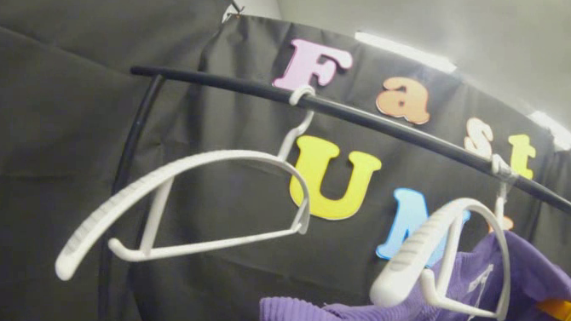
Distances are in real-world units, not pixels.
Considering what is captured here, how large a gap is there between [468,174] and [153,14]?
1.565m

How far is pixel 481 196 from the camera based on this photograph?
1.031 metres

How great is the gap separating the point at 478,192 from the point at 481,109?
54.2 centimetres

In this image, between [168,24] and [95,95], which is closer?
[95,95]

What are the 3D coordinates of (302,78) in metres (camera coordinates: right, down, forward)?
(0.078, -0.425, 1.188)

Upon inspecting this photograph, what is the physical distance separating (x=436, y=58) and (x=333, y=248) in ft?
11.798

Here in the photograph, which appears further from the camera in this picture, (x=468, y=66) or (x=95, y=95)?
(x=468, y=66)

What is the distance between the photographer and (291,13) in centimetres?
338.2

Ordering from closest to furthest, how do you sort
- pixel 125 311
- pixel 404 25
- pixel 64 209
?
pixel 64 209, pixel 125 311, pixel 404 25

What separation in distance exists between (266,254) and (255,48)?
105.4cm

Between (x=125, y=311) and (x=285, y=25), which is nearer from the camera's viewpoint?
(x=125, y=311)

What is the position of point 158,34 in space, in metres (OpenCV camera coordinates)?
(-0.503, -0.595, 0.902)

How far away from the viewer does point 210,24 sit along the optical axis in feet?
3.971

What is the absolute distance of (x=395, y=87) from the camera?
120.2cm

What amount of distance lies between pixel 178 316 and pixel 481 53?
13.244 ft

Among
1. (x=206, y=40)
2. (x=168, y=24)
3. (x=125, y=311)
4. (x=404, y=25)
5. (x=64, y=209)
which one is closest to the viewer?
(x=64, y=209)

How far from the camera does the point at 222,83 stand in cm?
34.9

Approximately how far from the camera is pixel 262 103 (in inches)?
44.08

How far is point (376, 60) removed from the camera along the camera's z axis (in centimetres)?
125.5

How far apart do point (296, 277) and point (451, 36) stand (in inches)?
135.53

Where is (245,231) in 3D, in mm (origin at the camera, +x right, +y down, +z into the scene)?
(-145, 283, 926)

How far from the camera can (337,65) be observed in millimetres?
1226

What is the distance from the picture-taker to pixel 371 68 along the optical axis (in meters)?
1.233
